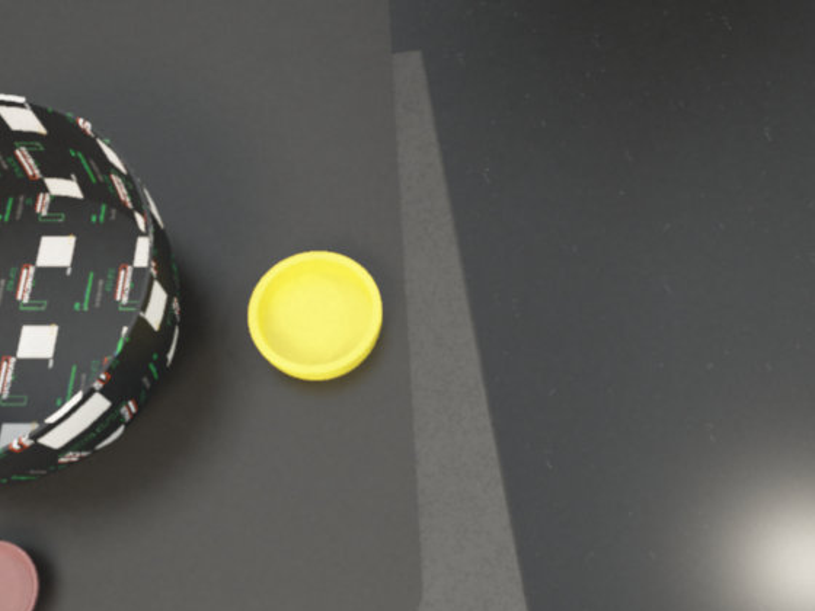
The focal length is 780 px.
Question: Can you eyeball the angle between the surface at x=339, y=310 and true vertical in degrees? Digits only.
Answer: 90

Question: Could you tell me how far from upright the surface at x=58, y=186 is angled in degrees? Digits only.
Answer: 19

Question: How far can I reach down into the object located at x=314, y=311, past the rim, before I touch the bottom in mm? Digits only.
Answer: 13

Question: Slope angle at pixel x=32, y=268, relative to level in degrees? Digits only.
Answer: 0

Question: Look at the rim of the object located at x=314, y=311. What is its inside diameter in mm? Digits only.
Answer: 62

